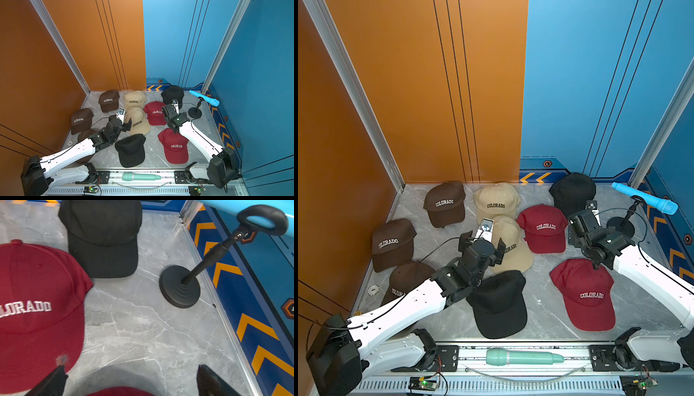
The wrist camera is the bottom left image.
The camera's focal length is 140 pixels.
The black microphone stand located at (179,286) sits 11.4 inches from the gripper's fingertips.
